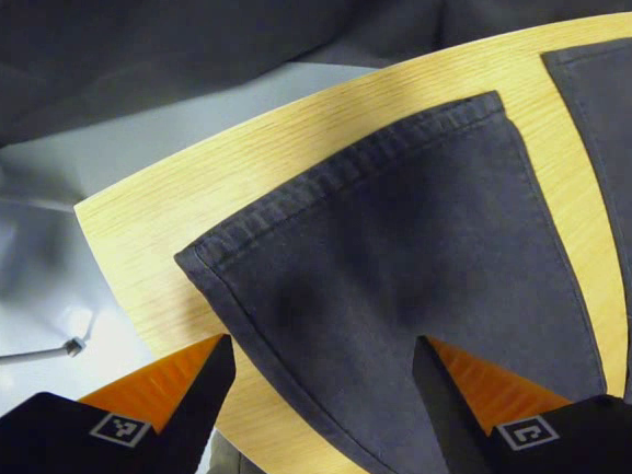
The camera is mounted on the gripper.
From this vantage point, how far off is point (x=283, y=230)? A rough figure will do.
Approx. 17 centimetres

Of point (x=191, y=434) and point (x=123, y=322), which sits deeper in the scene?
Point (x=123, y=322)

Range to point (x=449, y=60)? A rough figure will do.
Approx. 17 centimetres

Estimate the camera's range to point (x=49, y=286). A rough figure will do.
Approx. 87 centimetres

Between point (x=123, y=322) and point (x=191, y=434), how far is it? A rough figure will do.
Approx. 101 centimetres

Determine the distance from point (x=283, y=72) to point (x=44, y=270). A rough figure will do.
Approx. 99 centimetres

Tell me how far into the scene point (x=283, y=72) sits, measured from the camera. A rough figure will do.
Approx. 81 centimetres

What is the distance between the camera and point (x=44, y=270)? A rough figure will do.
Approx. 86 centimetres

